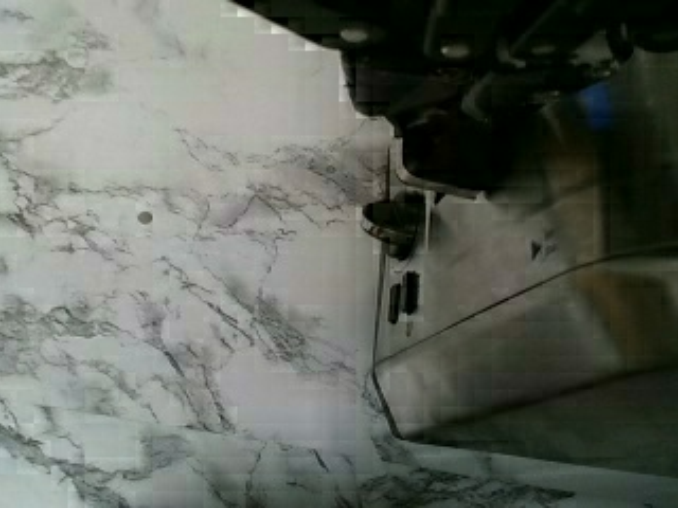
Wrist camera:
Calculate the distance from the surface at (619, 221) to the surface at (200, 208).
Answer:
~7.6in
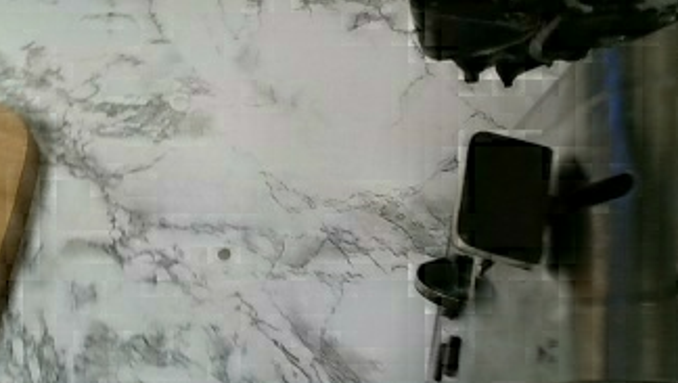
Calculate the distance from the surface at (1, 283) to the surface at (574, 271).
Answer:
~9.6in
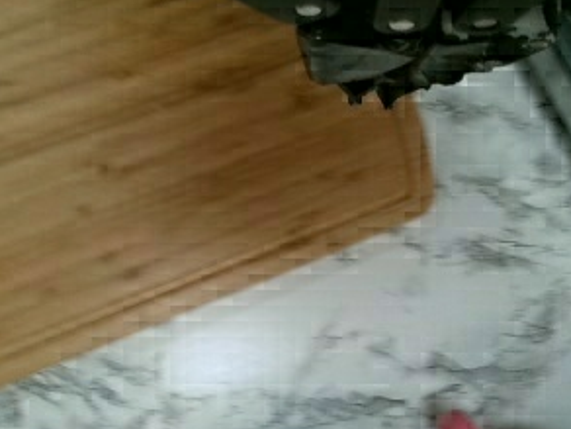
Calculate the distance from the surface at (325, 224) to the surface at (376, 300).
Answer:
~2.6in
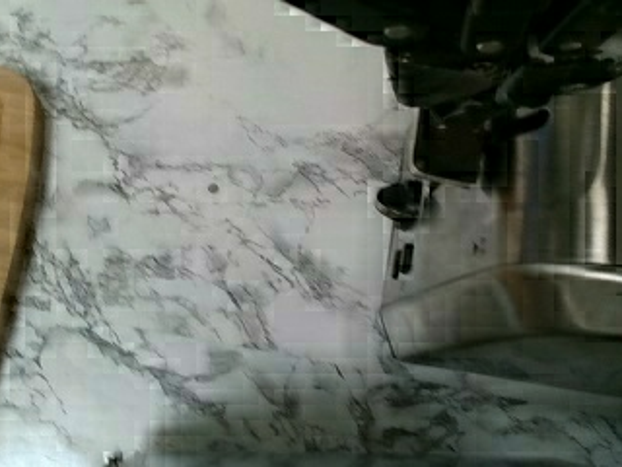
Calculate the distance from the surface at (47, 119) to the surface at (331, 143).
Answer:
~6.4in
